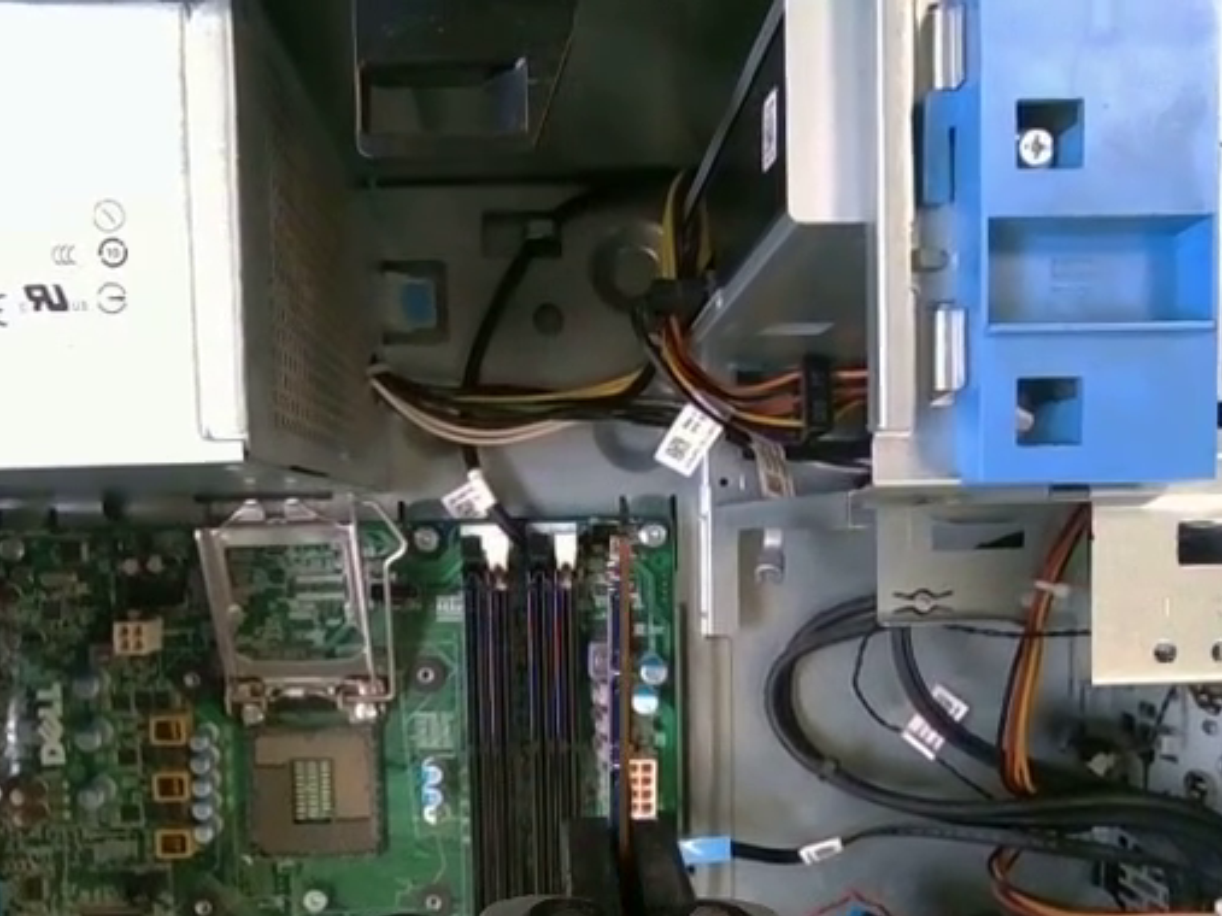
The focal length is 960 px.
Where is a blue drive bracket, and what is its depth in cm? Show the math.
Position in the image: (1068, 143)
Opposite edges: (924, 243), (1215, 243)
Apparent span = 1215 - 924 = 291 px
Real span ≈ 4.5 cm
Depth = focal length × real span / apparent span = 960 × 4.5 / 291 = 14.8 cm
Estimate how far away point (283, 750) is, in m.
0.304
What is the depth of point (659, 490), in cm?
31.4
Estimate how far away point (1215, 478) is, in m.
0.162
